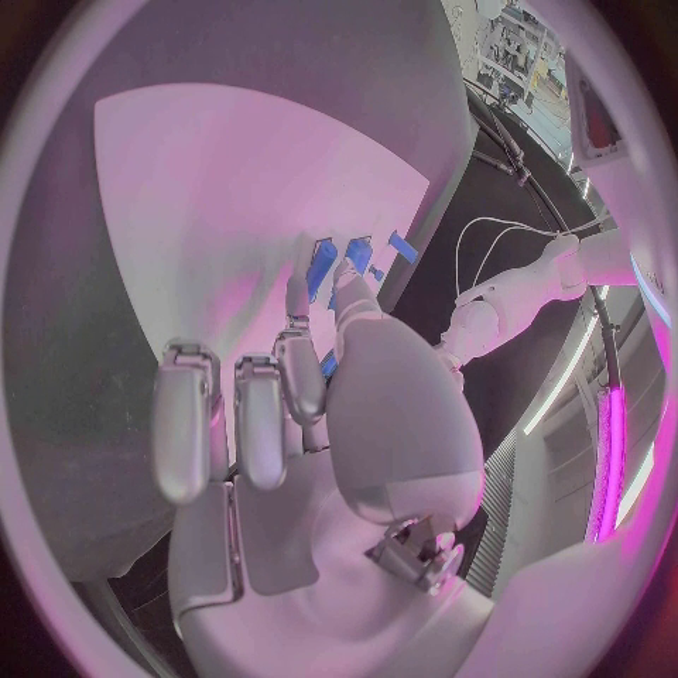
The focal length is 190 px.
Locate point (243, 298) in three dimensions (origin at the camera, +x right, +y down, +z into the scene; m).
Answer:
(-0.060, -0.022, 0.122)

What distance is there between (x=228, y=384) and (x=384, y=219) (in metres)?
0.233

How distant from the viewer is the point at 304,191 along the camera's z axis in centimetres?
10.9

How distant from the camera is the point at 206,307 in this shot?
0.100 meters

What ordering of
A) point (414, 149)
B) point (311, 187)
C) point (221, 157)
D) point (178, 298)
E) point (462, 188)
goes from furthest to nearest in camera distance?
point (462, 188)
point (414, 149)
point (311, 187)
point (178, 298)
point (221, 157)

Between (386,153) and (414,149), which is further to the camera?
(414,149)

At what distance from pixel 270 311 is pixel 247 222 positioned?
2.79 inches

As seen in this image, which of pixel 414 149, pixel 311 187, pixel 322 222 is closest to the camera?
pixel 311 187

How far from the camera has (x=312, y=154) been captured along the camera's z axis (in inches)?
3.76

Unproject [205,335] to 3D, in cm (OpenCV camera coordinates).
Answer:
(-8.3, -0.1, 11.0)

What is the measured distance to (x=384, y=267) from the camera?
32.5 centimetres

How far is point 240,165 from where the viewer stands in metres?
0.070

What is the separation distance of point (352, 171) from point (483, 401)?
1.180 meters

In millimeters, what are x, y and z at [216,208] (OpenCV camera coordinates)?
(-54, -49, 73)

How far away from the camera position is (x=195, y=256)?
0.078 meters

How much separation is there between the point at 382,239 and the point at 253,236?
7.63 inches

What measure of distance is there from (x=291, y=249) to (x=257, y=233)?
0.033 metres

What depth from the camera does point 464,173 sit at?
0.461 m

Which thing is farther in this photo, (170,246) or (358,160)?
(358,160)

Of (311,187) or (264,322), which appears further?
(264,322)

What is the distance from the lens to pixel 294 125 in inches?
2.94

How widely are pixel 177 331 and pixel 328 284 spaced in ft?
0.422

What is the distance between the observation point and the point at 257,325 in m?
0.151
